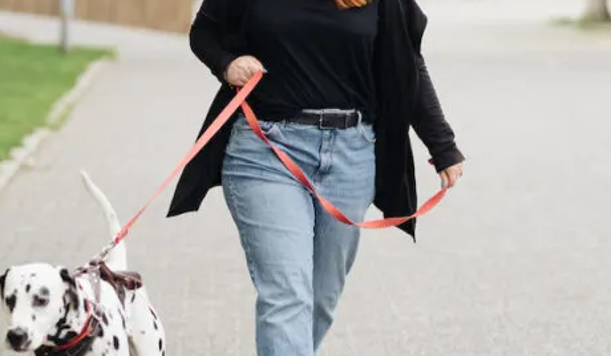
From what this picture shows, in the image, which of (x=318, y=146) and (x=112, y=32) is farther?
(x=112, y=32)

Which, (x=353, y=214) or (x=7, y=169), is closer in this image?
(x=353, y=214)

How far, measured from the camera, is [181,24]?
136ft

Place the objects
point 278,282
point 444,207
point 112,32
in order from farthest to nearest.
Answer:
1. point 112,32
2. point 444,207
3. point 278,282

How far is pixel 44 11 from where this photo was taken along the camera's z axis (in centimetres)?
4388

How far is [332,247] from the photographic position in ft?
23.4

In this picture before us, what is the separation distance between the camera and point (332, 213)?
7.01 m

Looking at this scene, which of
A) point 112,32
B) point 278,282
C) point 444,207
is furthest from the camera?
point 112,32

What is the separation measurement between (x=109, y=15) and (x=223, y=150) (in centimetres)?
3576

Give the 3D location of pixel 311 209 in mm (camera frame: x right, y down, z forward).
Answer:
(18, 96, 7049)

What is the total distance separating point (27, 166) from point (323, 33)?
9.93 metres

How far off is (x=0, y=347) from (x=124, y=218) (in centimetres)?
463

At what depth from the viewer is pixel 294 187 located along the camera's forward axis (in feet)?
22.8

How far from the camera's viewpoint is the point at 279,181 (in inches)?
273

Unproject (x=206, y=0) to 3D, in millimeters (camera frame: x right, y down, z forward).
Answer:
(-299, -537, 6934)

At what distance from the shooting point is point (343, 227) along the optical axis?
7.11m

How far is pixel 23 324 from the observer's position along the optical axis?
578cm

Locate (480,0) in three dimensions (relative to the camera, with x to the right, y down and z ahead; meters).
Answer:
(5.30, -5.38, 69.70)

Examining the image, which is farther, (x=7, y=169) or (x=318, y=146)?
(x=7, y=169)

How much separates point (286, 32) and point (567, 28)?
4191 cm

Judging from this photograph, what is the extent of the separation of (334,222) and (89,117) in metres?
14.4

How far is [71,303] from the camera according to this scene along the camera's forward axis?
5.95 m

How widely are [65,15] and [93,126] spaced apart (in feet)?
37.1
